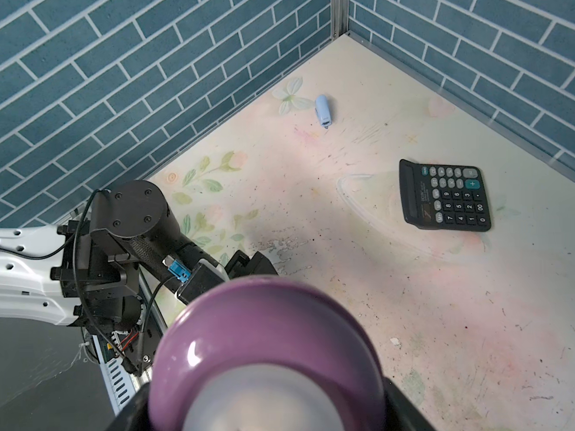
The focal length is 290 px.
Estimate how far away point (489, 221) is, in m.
0.490
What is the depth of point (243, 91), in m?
0.746
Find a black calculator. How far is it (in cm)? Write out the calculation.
Position in the image: (442, 190)
Endpoints: (400, 193), (486, 197)
Span in the image = sqrt((486 - 400)^2 + (197 - 193)^2) = 86 px
True span ≈ 14.7 cm
Distance = focal length * true span / span in the image = 290 * 14.7 / 86 = 49.6 cm
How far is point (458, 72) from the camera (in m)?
0.598
